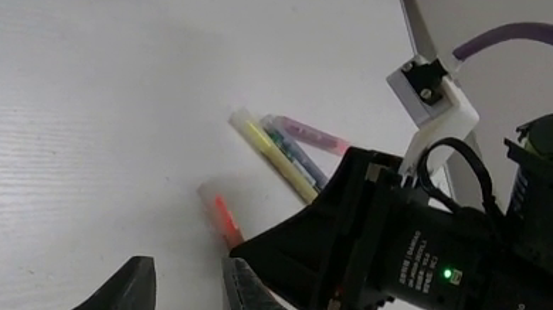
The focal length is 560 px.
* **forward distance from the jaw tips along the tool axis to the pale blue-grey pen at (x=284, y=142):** 239 mm
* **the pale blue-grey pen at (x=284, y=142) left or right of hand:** Right
